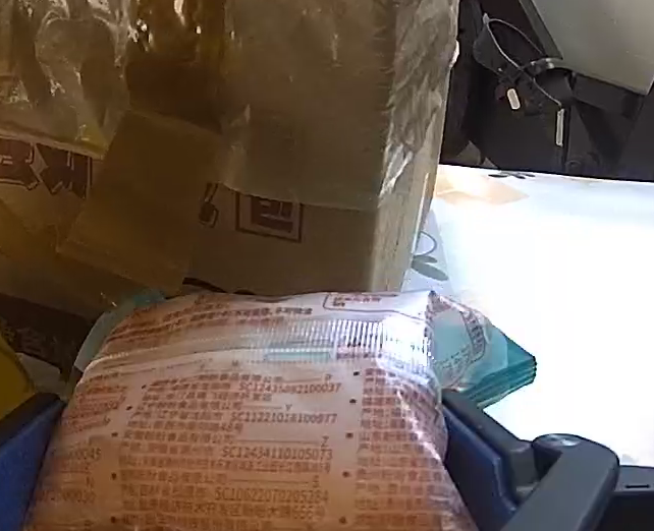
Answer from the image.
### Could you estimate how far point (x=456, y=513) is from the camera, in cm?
Approx. 10.4 centimetres.

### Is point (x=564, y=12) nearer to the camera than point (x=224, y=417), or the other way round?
Point (x=224, y=417).

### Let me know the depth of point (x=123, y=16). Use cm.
Approx. 19.7 centimetres.

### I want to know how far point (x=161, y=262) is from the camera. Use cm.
Approx. 19.3 centimetres.

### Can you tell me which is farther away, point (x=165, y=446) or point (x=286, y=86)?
Point (x=286, y=86).

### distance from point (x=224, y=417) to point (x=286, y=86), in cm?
Approx. 11.0 centimetres.

